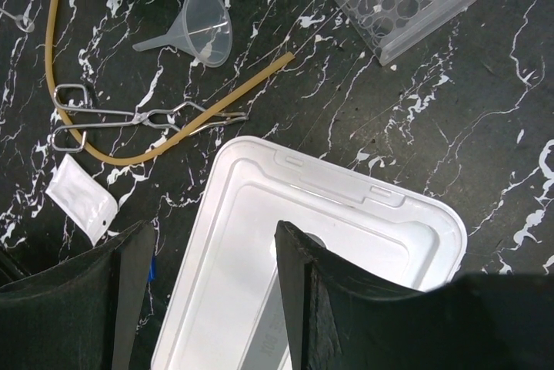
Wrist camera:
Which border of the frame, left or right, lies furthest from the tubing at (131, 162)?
Right

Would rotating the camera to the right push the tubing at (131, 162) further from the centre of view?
Yes

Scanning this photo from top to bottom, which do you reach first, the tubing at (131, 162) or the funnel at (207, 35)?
The funnel

